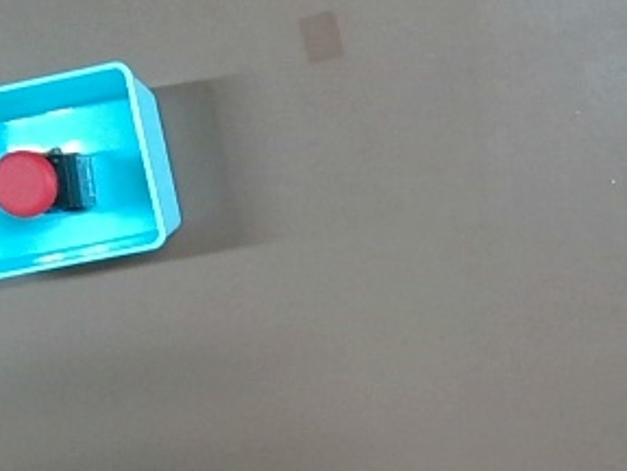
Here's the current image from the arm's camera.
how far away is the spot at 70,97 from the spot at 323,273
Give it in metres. Roughly 0.194m.
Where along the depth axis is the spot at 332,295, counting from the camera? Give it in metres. Roughly 0.559m.
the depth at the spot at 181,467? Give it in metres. Roughly 0.576m.
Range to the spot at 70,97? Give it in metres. Roughly 0.541m.
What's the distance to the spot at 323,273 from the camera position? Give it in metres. Roughly 0.559m.
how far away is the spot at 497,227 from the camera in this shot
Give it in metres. Roughly 0.547m.
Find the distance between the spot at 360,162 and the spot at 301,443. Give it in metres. Roughly 0.193m.
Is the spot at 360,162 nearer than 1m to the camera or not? Yes.
